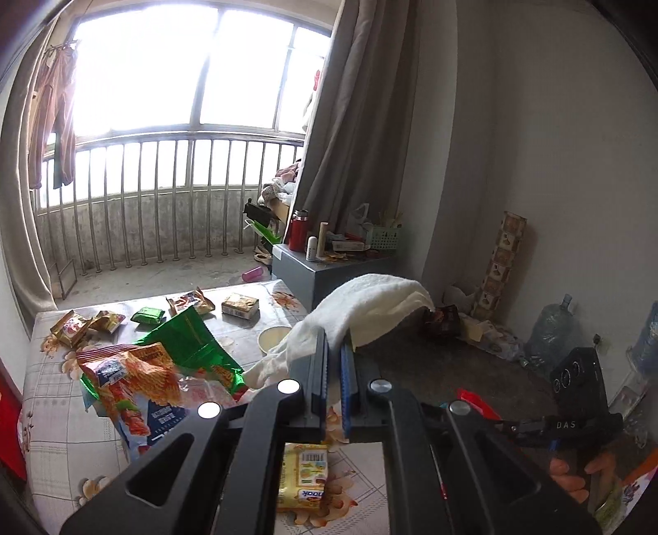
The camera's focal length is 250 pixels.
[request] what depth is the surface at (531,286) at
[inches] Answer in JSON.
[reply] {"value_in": 49.9}
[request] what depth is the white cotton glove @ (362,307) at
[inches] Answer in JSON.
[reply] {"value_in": 4.8}
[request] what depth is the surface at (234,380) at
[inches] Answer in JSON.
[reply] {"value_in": 13.3}
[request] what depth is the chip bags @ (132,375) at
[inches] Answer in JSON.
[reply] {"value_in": 8.1}
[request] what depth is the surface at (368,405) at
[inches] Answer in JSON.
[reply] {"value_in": 3.0}
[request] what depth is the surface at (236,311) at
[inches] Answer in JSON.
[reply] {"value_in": 20.4}
